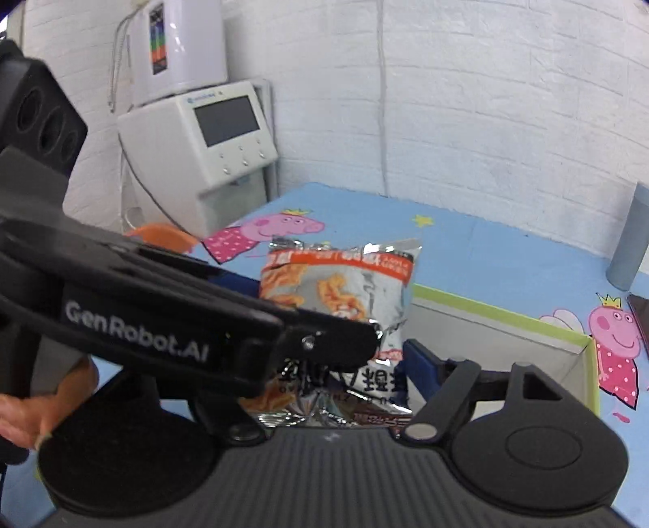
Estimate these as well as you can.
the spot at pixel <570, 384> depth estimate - 16.4 cm
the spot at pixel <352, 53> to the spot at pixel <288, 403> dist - 63.2 cm
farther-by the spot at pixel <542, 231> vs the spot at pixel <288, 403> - 35.7 cm
